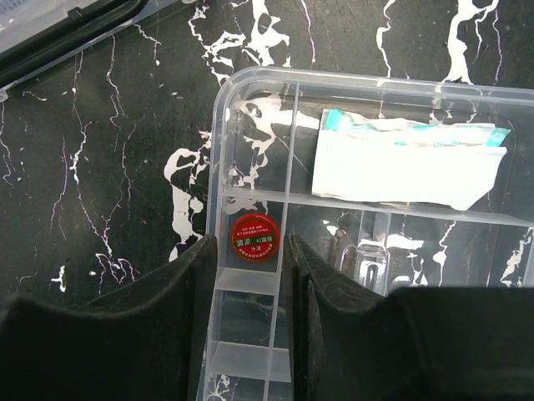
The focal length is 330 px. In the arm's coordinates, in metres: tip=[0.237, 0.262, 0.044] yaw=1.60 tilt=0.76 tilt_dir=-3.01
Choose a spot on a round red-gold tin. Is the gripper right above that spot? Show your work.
Round red-gold tin: at (254, 234)
Where the gripper would land: (255, 230)
Offset right in the picture ≈ 0.000 m
Offset up in the picture ≈ -0.002 m
Picture right, in the arm's axes = (cos(yaw), sin(yaw)) = (cos(1.60), sin(1.60)) = (-0.029, 1.000)
Picture up, in the arm's axes = (-sin(yaw), cos(yaw)) = (-1.000, -0.029)
Move = offset right × picture right + offset up × picture up = 0.000 × (-0.029, 1.000) + (-0.002) × (-1.000, -0.029) = (0.002, 0.000) m
New position = tip + move = (0.237, 0.262) + (0.002, 0.000) = (0.239, 0.262) m
Length of the move = √(0.002² + 0.000²) = 0.002 m
Lined up (within 0.02 m)? 0.002 < 0.02, so yes
